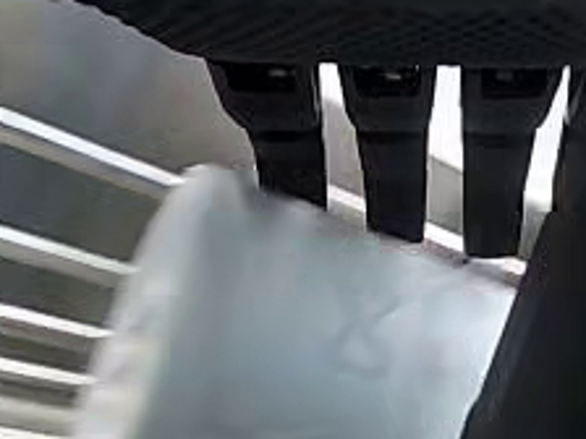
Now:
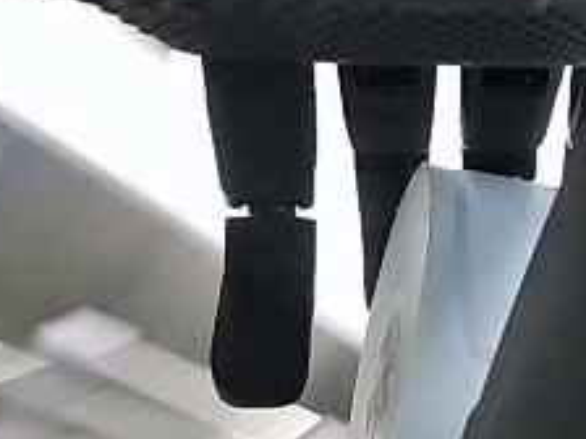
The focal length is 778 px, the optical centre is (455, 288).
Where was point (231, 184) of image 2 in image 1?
moved
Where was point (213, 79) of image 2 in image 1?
on the gripper
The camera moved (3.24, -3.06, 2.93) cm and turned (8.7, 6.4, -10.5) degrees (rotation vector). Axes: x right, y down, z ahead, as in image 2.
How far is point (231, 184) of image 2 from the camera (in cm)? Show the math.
In image 1: it moved, so can't triangulate
Depth ≈ 13.6 cm
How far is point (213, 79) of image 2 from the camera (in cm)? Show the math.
In image 1: it moves with the camera, so can't triangulate
Depth ≈ 12.4 cm
